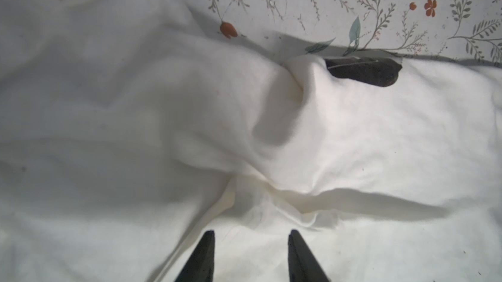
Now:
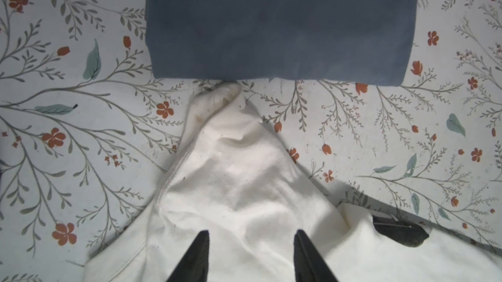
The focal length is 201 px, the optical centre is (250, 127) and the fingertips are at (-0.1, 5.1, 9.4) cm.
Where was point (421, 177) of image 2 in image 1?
[369, 49]
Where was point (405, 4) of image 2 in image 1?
out of view
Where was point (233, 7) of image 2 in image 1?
out of view
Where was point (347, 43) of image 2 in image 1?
out of view
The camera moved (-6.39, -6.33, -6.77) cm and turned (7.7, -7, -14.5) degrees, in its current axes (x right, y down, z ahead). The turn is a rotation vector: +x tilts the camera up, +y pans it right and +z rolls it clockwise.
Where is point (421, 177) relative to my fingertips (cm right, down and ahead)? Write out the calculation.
Match in image 1: (369, 49)
Lens distortion: small, but non-square pixels can throw off triangulation
Estimated depth ≈ 22.9 cm
Right of the camera ≈ 19.5 cm
Down from the camera ≈ 5.3 cm
Offset = (right, down, depth) - fingertips = (19.5, 5.3, 22.9) - (-0.1, 5.1, 9.4) = (19.6, 0.2, 13.5) cm
Is that point where the fingertips would close? no
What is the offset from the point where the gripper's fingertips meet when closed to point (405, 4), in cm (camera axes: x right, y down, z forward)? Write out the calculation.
Match in image 1: out of view, so can't triangulate
Estimated depth ≈ 19.1 cm
Right of the camera ≈ 14.7 cm
Down from the camera ≈ -11.0 cm
Offset = (right, down, depth) - fingertips = (14.7, -11.0, 19.1) - (-0.1, 5.1, 9.4) = (14.8, -16.1, 9.7) cm
Is that point where the fingertips would close? no
